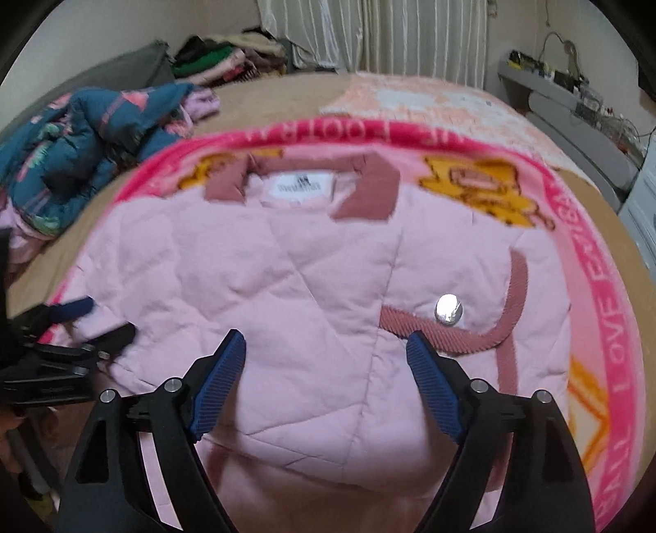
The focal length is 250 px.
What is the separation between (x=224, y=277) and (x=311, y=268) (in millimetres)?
53

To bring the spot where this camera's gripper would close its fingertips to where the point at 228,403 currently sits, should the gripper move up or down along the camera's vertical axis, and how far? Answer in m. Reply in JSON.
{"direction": "down", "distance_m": 0.029}

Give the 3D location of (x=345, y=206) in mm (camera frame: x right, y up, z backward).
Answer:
(19, 62, -239)

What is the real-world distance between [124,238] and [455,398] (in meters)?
0.278

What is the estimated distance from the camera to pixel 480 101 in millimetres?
704

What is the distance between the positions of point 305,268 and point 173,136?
0.701 metres

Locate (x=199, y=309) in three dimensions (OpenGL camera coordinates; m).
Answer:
(-0.075, -0.023, -0.135)

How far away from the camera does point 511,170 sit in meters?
0.305

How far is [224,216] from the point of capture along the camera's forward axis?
180mm

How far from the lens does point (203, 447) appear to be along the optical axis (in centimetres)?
11.8

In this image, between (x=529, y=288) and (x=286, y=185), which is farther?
(x=286, y=185)

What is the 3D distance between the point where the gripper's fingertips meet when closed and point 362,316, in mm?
21

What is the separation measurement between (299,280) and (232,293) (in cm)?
4.0

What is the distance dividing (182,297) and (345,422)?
0.390 feet

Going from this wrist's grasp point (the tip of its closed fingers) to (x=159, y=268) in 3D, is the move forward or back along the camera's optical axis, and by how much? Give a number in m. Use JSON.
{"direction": "forward", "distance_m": 0.025}

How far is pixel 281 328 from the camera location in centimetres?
12.6

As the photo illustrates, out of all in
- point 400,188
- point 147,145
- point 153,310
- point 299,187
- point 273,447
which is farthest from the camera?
point 147,145

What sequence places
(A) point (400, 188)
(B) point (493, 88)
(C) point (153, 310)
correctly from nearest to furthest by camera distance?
1. (C) point (153, 310)
2. (A) point (400, 188)
3. (B) point (493, 88)

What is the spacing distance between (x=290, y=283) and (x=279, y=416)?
7.1cm

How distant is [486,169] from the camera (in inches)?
12.73

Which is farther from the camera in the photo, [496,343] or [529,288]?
[529,288]

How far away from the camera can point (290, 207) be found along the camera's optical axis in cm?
27.2

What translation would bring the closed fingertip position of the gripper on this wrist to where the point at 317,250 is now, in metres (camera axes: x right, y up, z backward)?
(-0.006, 0.048, -0.019)

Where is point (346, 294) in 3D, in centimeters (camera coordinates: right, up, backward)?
(1.1, -1.4, -13.5)

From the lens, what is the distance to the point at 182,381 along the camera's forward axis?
0.070 metres

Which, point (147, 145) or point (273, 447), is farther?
point (147, 145)

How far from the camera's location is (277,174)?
314mm
